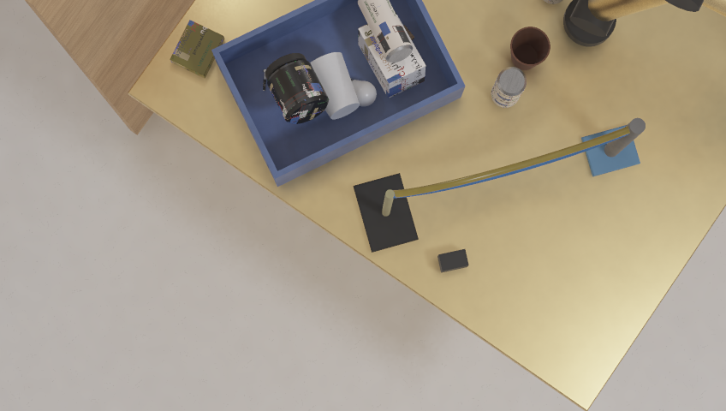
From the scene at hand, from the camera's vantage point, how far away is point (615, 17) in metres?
2.98

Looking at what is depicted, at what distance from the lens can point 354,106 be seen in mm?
3087

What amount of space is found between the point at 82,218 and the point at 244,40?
1042 mm

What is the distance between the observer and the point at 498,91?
10.052 feet

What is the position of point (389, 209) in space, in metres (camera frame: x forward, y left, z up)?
(3.022, -0.046, -0.007)

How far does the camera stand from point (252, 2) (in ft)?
10.47

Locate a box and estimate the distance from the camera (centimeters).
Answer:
(196, 49), 315.2 centimeters

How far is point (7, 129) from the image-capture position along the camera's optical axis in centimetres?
397.3

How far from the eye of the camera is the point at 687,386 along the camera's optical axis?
3.92 meters

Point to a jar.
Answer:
[296,88]

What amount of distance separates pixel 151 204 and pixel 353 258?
486 mm

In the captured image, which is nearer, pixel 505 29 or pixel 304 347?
pixel 505 29

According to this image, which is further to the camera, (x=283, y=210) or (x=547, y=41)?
(x=283, y=210)

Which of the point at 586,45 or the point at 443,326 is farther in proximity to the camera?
the point at 443,326

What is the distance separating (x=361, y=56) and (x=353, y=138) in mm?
208

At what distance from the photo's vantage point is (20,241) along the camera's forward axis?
394.4cm

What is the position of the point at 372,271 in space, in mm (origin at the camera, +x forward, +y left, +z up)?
(3945, -23, -154)

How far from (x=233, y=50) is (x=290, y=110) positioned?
0.618 feet

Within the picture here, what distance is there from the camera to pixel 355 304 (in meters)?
3.94
